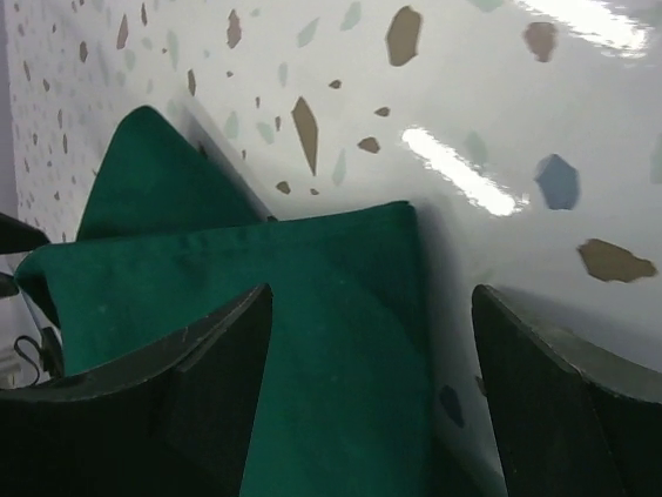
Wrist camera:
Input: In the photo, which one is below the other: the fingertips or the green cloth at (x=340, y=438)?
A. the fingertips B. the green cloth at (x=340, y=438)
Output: B. the green cloth at (x=340, y=438)
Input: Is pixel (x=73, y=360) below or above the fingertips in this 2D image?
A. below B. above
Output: A. below
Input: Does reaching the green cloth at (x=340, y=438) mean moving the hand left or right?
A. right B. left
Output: B. left
